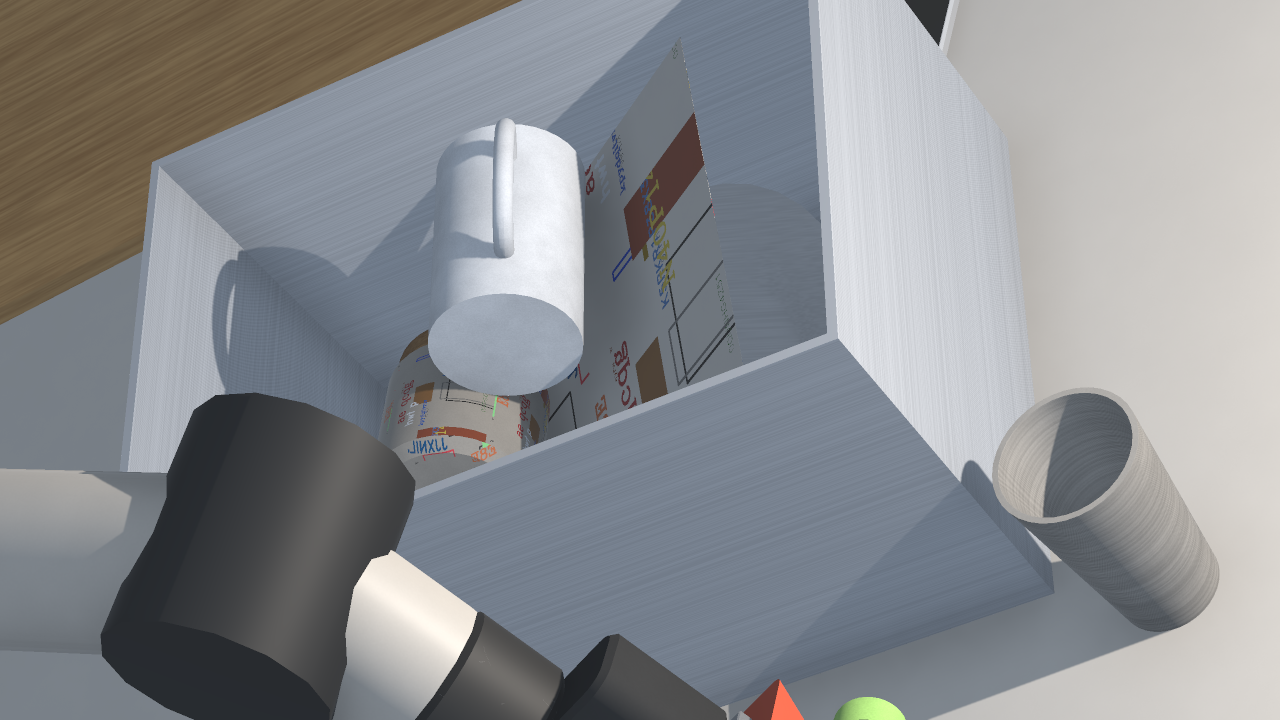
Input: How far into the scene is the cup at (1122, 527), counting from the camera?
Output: That's 1.62m.
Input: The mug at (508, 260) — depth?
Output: The mug at (508, 260) sits about 1.77m away.
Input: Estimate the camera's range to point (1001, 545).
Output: Its depth is about 1.71m.
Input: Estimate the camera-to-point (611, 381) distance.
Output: Approximately 1.81m.
